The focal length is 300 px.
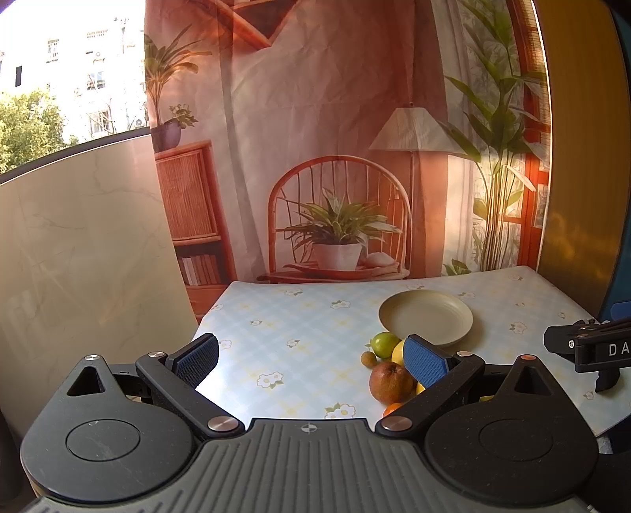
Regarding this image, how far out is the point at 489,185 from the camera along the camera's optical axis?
726mm

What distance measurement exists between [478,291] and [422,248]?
0.236 m

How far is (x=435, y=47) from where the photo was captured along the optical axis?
0.568 meters

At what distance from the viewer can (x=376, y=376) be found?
0.393 metres

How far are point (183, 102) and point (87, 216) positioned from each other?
0.494m

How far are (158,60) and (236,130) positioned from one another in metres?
0.359

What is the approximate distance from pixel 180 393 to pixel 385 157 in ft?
2.502

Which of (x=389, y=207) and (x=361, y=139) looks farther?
(x=389, y=207)

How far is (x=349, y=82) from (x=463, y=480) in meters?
0.793

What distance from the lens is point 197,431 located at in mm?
60

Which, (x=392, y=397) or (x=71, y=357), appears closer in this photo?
(x=392, y=397)

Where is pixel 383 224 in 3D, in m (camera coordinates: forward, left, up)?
(0.802, -0.206, 0.118)

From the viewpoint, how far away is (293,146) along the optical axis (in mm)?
730

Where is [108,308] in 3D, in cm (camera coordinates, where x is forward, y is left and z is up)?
(89.8, 73.7, -15.1)

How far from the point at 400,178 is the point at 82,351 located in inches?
47.86

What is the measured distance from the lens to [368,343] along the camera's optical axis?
53.4 cm

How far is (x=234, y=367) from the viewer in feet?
1.647

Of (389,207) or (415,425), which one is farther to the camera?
(389,207)

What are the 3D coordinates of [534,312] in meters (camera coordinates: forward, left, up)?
(0.520, -0.510, -0.102)

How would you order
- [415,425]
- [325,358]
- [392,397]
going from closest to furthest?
[415,425], [392,397], [325,358]

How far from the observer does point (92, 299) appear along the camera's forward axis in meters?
0.840

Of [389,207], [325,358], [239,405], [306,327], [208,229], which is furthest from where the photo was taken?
[208,229]

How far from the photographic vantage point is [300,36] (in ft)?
1.949
